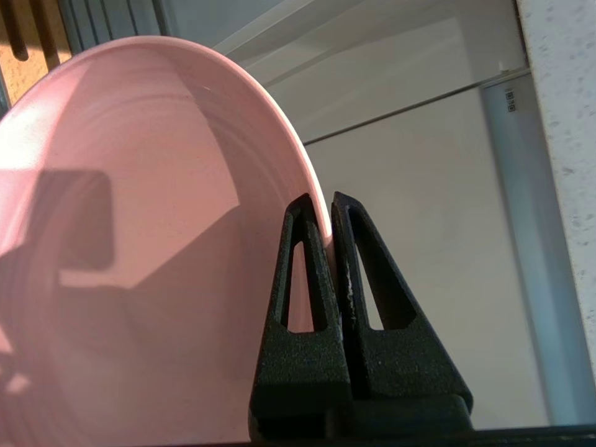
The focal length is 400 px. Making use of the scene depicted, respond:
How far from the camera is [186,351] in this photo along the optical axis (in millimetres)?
185

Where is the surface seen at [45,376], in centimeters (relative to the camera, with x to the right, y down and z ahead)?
(-12.6, 7.6, 19.8)

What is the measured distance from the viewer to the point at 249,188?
0.546 feet

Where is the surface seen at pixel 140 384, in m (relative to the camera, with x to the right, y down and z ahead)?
(-0.076, 0.077, 0.191)

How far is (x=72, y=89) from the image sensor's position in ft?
0.594

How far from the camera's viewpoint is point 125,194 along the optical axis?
0.648 feet

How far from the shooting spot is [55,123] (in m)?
0.191

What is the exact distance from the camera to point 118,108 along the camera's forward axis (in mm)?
187

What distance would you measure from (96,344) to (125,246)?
0.052m

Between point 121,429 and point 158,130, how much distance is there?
0.140 metres

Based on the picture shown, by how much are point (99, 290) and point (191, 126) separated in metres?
0.097

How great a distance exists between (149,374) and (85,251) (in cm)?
7.1

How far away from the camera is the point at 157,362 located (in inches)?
7.49

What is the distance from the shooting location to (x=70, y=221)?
20.6 centimetres

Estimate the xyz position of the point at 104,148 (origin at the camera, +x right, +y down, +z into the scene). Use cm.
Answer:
(-9.4, -3.6, 19.6)

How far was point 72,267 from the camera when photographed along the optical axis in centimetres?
20.6

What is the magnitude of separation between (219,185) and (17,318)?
0.128m

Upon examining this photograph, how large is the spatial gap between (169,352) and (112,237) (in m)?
0.064
